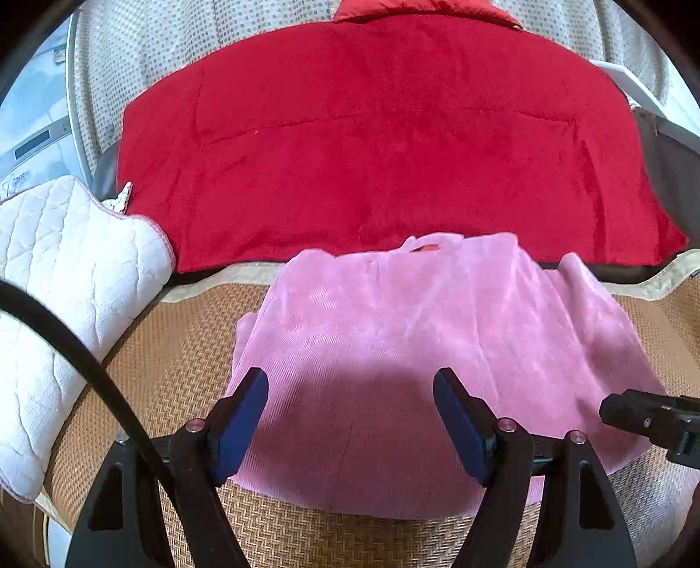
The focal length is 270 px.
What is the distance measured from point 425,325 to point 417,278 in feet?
0.21

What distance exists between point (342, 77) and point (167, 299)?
0.52 meters

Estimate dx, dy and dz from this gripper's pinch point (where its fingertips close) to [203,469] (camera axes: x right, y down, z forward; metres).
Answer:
(-0.042, 0.015, -0.073)

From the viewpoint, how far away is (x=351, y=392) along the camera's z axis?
20.5 centimetres

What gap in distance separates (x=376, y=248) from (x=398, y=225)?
53 millimetres

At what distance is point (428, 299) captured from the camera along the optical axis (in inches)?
10.03

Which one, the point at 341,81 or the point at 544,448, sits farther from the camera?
the point at 341,81

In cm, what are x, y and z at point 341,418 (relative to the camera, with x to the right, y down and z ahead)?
(-0.4, 9.0, 18.8)

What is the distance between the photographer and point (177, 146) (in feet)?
1.43

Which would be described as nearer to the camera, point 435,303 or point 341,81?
point 435,303

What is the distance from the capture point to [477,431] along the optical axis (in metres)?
0.07

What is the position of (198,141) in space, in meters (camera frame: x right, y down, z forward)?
(-0.308, -0.326, 0.424)

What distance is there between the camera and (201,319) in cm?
32.3

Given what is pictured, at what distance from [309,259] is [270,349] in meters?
0.12

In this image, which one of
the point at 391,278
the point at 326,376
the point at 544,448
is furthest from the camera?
the point at 391,278

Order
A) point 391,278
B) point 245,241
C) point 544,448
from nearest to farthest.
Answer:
point 544,448 → point 391,278 → point 245,241

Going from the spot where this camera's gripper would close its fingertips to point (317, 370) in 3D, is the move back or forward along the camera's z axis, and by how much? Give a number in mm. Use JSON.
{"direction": "forward", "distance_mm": 90}

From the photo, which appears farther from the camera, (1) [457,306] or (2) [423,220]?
(2) [423,220]

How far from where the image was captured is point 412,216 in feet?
1.32

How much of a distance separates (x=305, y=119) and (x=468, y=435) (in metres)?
0.50

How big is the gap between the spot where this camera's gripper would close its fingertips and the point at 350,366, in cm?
9.6

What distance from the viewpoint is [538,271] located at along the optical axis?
0.895 ft

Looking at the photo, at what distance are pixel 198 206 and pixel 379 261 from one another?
0.36 m

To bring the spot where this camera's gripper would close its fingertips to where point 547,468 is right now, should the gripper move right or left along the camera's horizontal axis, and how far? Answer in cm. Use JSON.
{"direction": "right", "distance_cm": 7.0}

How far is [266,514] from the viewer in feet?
0.49

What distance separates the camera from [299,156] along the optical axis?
40.6cm

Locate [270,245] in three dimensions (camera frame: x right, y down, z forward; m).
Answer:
(-0.130, -0.090, 0.433)
